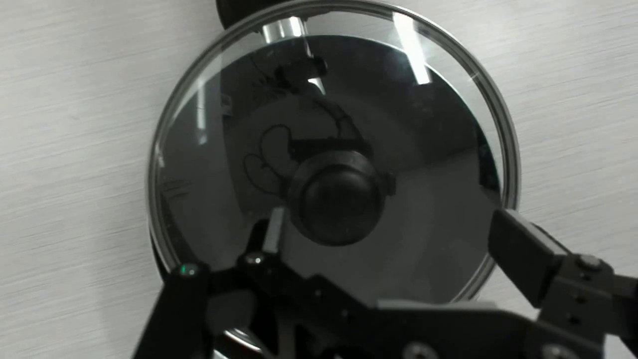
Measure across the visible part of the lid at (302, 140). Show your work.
True span ≈ 24.1 cm
Edge pixels: (161, 116), (519, 179)
Span in pixels = √((519 − 161)² + (179 − 116)²) = 364 px
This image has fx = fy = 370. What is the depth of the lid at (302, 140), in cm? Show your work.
Distance = focal length × true span / span in pixels = 370 × 24.1 / 364 = 24.5 cm
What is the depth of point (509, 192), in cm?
24.4
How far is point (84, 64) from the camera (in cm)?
34.9
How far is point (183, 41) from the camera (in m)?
0.354
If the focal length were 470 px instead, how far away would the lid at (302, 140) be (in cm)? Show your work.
Distance = focal length × true span / span in pixels = 470 × 24.1 / 364 = 31.1 cm
